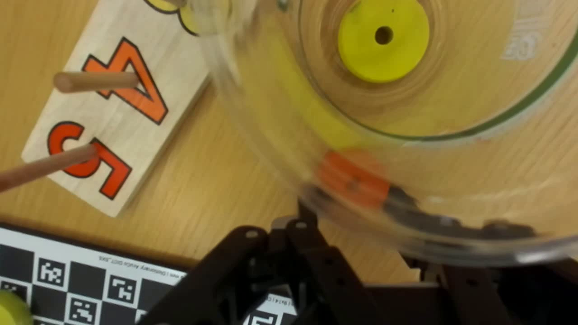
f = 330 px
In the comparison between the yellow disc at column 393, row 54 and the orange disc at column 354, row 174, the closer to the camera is the yellow disc.
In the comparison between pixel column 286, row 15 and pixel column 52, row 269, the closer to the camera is pixel column 286, row 15.
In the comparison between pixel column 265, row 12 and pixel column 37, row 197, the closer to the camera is pixel column 265, row 12.
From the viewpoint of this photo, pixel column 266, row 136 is 6.4 inches away.
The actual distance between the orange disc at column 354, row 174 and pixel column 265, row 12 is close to 3.3 inches.
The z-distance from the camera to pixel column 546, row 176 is 6.3 inches.
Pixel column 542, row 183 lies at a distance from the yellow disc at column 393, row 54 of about 3.9 inches.
